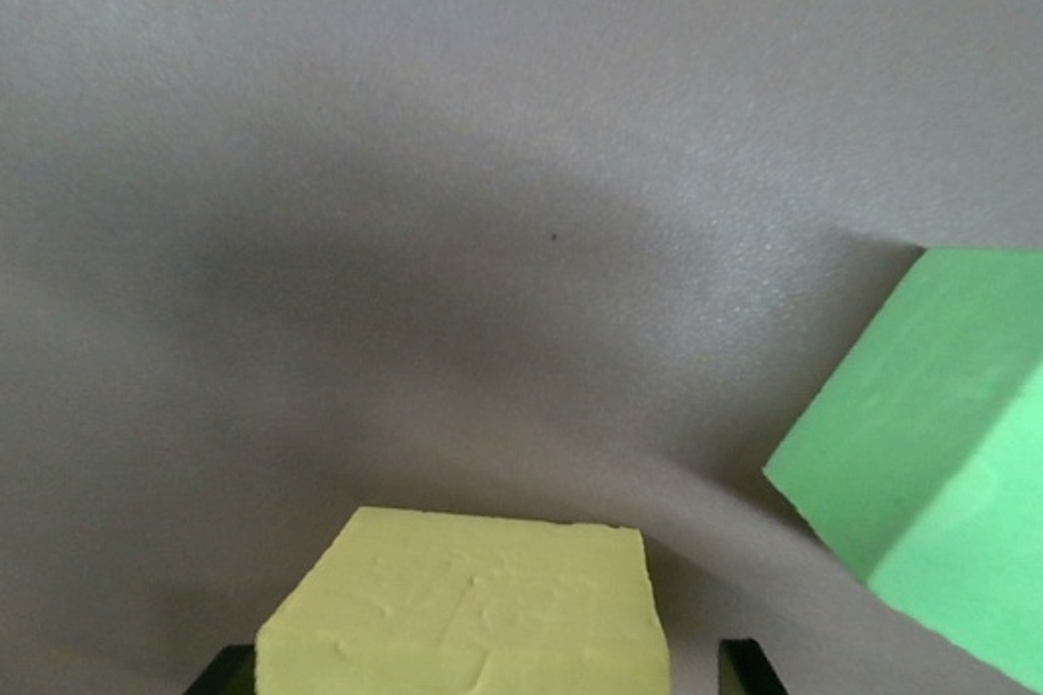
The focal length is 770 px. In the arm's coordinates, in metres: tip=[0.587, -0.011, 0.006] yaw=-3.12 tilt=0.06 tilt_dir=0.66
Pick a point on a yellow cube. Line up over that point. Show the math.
Yellow cube: pixel (469, 690)
Going straight down, the gripper lands at: (494, 652)
Error right in the picture ≈ 0.001 m
Error up in the picture ≈ 0.021 m, after correcting for the viewing angle (in raw pixels, the point is below the landing spot)
Picture right, in the arm's axes = (cos(yaw), sin(yaw)) = (cos(-3.12), sin(-3.12)) = (-1.000, -0.022)
Picture up, in the arm's axes = (-sin(yaw), cos(yaw)) = (0.022, -1.000)
Move = error right * picture right + error up * picture up = 0.001 * (-1.000, -0.022) + 0.021 * (0.022, -1.000) = (-0.001, -0.021) m
Goal = tip + move = (0.587, -0.011) + (-0.001, -0.021) = (0.586, -0.032) m
Distance to move = sqrt((-0.001)^2 + (-0.021)^2) = 0.021 m
Lined up already (within 0.02 m)? 0.021 >= 0.02, so no
